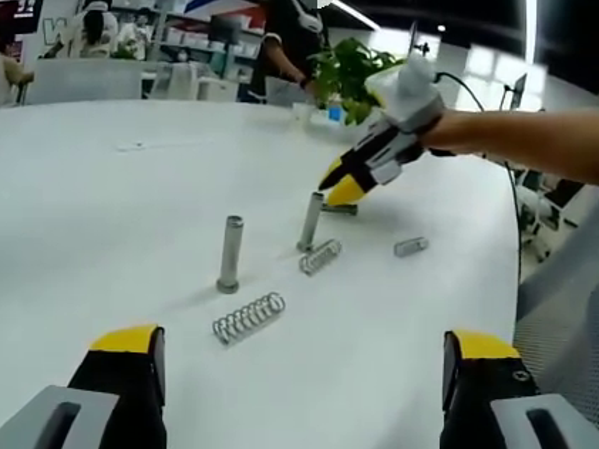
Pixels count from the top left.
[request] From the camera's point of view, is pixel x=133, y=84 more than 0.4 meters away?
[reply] Yep
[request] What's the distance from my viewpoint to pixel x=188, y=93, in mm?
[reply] 2437 millimeters
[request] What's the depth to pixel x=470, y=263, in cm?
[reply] 32.7 centimeters
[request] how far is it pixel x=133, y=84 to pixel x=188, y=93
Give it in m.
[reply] 1.618 meters
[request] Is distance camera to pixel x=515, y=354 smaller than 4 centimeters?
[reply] Nope
